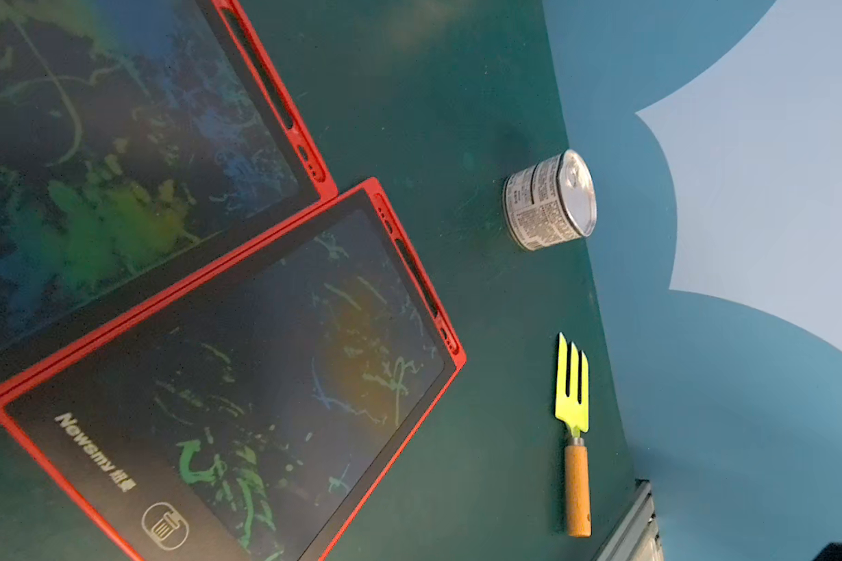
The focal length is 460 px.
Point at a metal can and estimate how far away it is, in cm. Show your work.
Pixel: (550, 208)
Edge pixels: (505, 211), (593, 189)
Apparent span = √((593 − 505)² + (211 − 189)²) = 91 px
Actual span ≈ 8.6 cm
Depth = focal length × actual span / apparent span = 460 × 8.6 / 91 = 43.5 cm
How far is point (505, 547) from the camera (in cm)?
36.8
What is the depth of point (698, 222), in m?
0.529
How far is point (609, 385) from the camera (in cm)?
57.2
